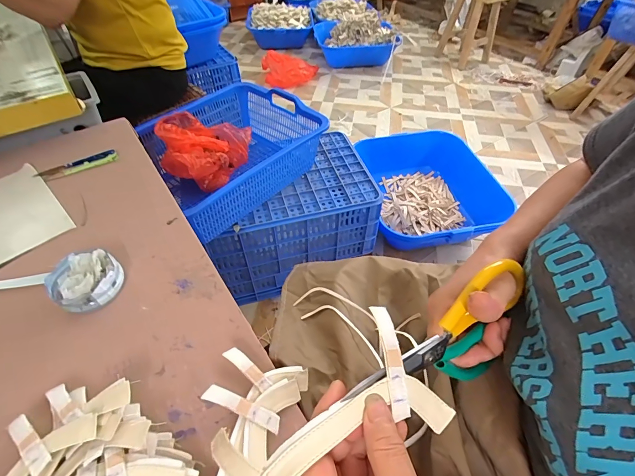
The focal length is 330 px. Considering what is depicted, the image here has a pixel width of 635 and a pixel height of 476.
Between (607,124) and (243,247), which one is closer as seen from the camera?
(607,124)

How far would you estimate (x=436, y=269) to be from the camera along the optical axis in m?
0.512

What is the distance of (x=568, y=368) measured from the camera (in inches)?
8.08

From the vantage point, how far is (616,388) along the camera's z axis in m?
0.179

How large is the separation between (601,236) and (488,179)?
1.360 metres

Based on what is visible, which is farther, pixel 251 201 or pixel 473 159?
pixel 473 159

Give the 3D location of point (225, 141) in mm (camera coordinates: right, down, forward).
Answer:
(-264, -276, 932)

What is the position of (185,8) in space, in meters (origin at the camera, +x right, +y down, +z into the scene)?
(-0.590, -1.029, 1.461)

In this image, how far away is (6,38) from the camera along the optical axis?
0.666m

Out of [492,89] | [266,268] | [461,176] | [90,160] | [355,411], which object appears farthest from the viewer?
[492,89]

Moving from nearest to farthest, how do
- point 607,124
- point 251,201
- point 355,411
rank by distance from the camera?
point 355,411, point 607,124, point 251,201

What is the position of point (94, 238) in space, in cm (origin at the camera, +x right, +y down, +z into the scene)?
(-29.4, 0.0, 43.0)

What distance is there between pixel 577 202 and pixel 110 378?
1.460 feet

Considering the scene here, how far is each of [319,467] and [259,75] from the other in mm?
2534

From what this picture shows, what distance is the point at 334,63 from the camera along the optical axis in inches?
93.66

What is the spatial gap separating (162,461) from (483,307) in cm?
26.5

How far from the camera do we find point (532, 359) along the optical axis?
9.51 inches

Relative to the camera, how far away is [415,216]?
4.239 feet

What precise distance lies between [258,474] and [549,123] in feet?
7.589

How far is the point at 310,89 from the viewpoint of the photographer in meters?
2.177

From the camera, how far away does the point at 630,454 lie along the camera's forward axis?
161mm

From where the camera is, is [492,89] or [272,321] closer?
[272,321]

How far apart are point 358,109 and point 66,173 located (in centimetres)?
177.2
